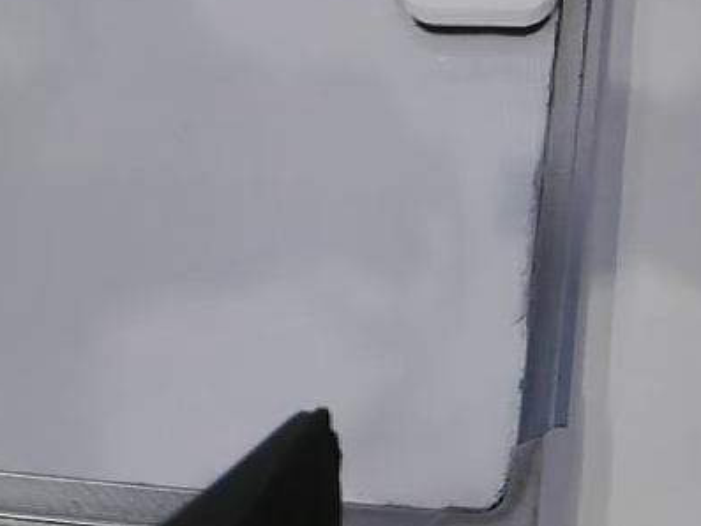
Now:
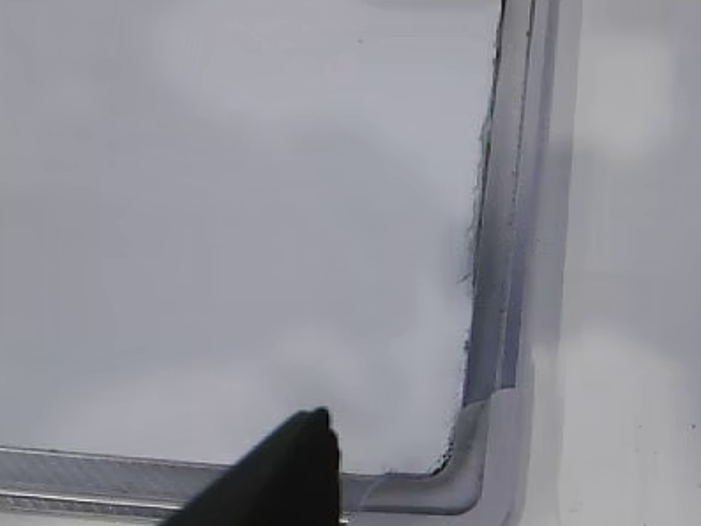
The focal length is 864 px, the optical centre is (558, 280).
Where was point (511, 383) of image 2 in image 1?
[564, 422]
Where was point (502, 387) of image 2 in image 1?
[555, 426]
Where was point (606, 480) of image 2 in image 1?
[653, 514]
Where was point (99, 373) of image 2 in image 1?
[183, 408]
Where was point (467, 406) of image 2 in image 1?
[521, 444]
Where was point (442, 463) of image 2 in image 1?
[498, 498]
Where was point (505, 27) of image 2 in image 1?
[559, 65]
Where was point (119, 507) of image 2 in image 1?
out of view
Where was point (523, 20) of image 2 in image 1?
[574, 62]
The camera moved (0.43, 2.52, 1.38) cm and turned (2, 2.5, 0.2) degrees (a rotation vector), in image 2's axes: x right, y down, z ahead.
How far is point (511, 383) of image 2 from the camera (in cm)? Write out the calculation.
Same point in image 1: (564, 422)
Lens distortion: small
Without the rotation = (564, 422) rotated by (-2, -2.5, -0.2) degrees = (527, 453)
Shift in y = 453 - 383 = 70 px
Pixels from centre = 453 - 280 = 173 px
Depth = (focal length * move down - pixels from centre * move ahead) / shift = (864 * 2.52 - 173 * 1.38) / 70 = (2177.28 - 238.74) / 70 = 1938.54 / 70 = 27.7 cm
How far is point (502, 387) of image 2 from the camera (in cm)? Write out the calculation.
Same point in image 1: (555, 426)
Lens distortion: small
Without the rotation = (555, 426) rotated by (-2, -2.5, -0.2) degrees = (518, 457)
Shift in y = 457 - 387 = 70 px
Pixels from centre = 457 - 280 = 177 px
Depth = (focal length * move down - pixels from centre * move ahead) / shift = (864 * 2.52 - 177 * 1.38) / 70 = (2177.28 - 244.26) / 70 = 1933.02 / 70 = 27.6 cm
